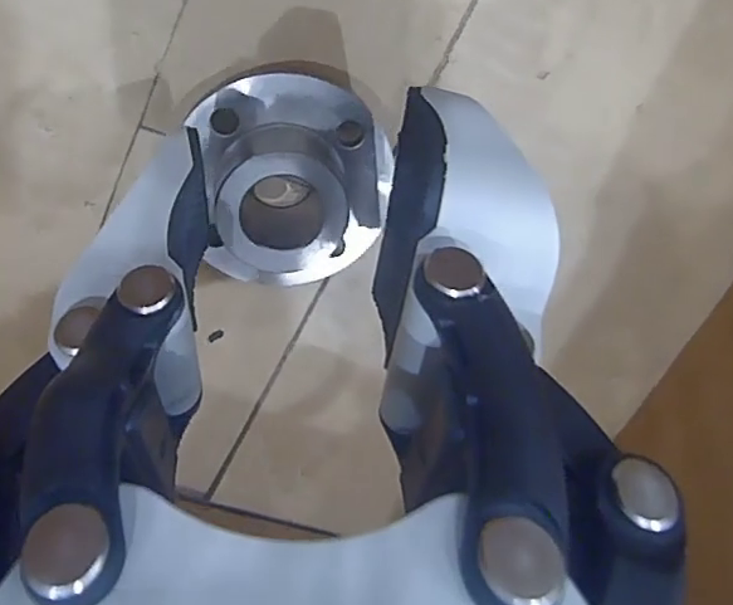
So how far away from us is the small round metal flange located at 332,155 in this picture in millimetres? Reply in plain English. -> The small round metal flange located at 332,155 lies at roughly 123 mm from the camera.
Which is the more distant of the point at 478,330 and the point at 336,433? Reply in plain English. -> Looking at the point at 478,330 and the point at 336,433, the one further back is the point at 336,433.
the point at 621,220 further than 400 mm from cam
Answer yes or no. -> no
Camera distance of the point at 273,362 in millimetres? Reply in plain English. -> The depth of the point at 273,362 is 177 mm.
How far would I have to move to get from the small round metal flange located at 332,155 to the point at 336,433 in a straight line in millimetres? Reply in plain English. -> In the real scene, the small round metal flange located at 332,155 and the point at 336,433 are separated by 99 mm, point to point.
